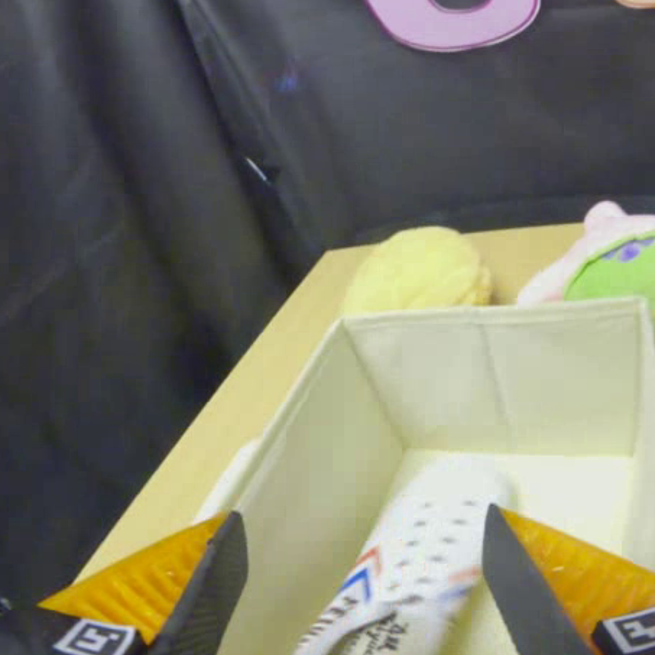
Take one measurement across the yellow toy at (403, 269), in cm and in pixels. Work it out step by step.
Real span ≈ 13.1 cm
Edges: (356, 273), (483, 264)
Apparent span = sqrt((483 - 356)^2 + (273 - 264)^2) = 127 px
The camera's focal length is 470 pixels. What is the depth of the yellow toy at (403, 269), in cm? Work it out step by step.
Distance = focal length * real span / apparent span = 470 * 13.1 / 127 = 48.5 cm
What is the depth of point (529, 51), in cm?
56.0
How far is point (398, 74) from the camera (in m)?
0.67
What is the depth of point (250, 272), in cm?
85.6
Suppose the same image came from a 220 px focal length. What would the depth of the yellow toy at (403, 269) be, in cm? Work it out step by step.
Distance = focal length * real span / apparent span = 220 * 13.1 / 127 = 22.7 cm
